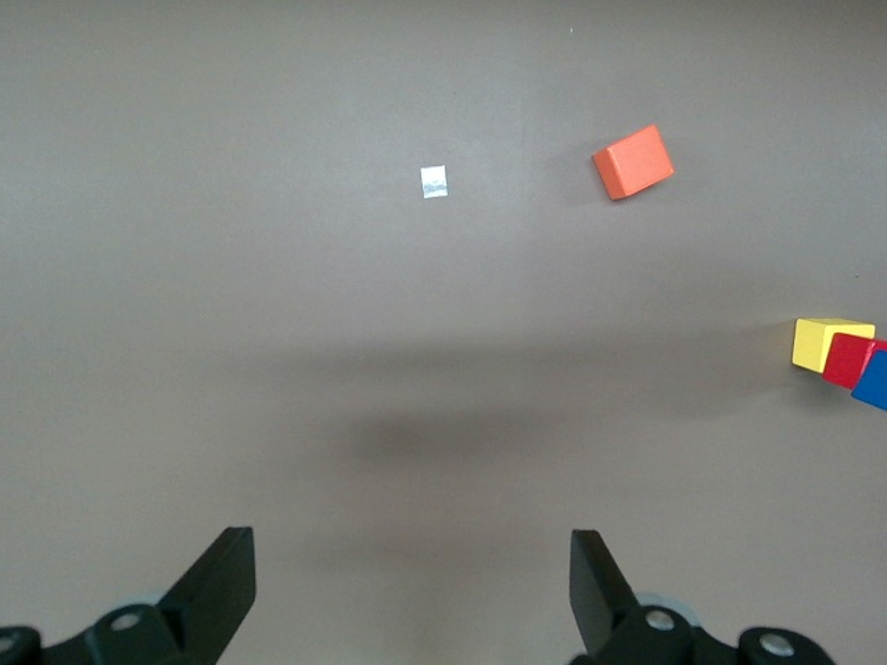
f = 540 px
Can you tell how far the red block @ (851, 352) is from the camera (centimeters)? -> 49.4 centimeters.
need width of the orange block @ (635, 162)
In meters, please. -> 0.062 meters.
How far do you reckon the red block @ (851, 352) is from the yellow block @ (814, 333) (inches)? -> 2.1 inches.
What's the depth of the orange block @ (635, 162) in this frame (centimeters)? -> 49.3 centimeters.
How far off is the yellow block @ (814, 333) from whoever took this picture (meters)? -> 0.545 meters.
